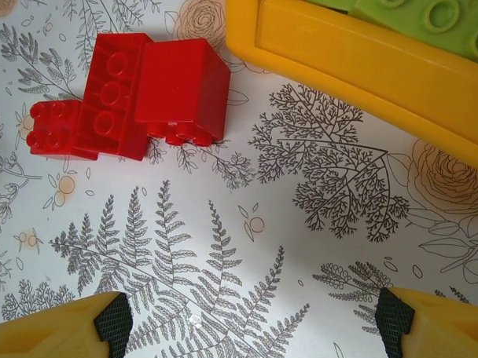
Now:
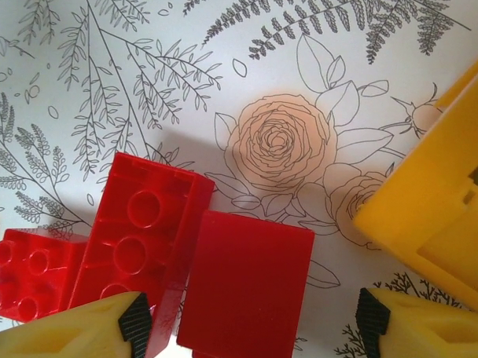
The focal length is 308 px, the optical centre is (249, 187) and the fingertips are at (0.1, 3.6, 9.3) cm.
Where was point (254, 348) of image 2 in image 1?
[177, 109]
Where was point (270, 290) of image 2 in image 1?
[183, 76]
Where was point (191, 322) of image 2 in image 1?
[143, 106]
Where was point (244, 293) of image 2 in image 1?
[170, 81]
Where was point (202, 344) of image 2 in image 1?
[150, 116]
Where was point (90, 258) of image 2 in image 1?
[86, 101]
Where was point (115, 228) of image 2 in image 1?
[100, 82]
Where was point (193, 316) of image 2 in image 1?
[144, 102]
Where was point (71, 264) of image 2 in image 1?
[77, 113]
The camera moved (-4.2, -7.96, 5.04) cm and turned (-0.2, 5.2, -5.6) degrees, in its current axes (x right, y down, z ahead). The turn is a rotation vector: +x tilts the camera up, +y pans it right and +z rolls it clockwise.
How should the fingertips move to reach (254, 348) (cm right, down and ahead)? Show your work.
Same point in image 1: (177, 109)
Lens distortion: small
With the camera's turn undone = (177, 109) rotated by (0.2, -5.2, 5.6) degrees = (155, 98)
Parallax in y = 98 - 348 = -250 px
Pixels from centre = 98 - 187 = -89 px
Depth = (focal length · move down - pixels from centre · move ahead) / parallax = (308 · (-7.96) - (-89) · 5.04) / (-250) = (-2451.68 - (-448.56)) / (-250) = -2003.12 / (-250) = 8.0 cm
Right of the camera = (x - centre x) · depth / focal length = (254 - 249) · 8.0 / 308 = 0.1 cm
Down from the camera = (y - centre y) · depth / focal length = (348 - 187) · 8.0 / 308 = 4.2 cm
Offset = (right, down, depth) - fingertips = (0.1, 4.2, 8.0) - (0.1, 3.6, 9.3) = (0.0, 0.6, -1.3) cm
Is that point where the fingertips would close? yes
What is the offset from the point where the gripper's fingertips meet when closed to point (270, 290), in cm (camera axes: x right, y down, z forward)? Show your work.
Same point in image 1: (183, 76)
Lens distortion: small
With the camera's turn undone = (183, 76) rotated by (0.2, -5.2, 5.6) degrees = (165, 65)
Parallax in y = 65 - 290 = -225 px
Pixels from centre = 65 - 187 = -122 px
Depth = (focal length · move down - pixels from centre · move ahead) / parallax = (308 · (-7.96) - (-122) · 5.04) / (-225) = (-2451.68 - (-614.88)) / (-225) = -1836.8 / (-225) = 8.2 cm
Right of the camera = (x - centre x) · depth / focal length = (270 - 249) · 8.2 / 308 = 0.6 cm
Down from the camera = (y - centre y) · depth / focal length = (290 - 187) · 8.2 / 308 = 2.7 cm
Offset = (right, down, depth) - fingertips = (0.6, 2.7, 8.2) - (0.1, 3.6, 9.3) = (0.5, -0.9, -1.1) cm
Is that point where the fingertips would close? maybe
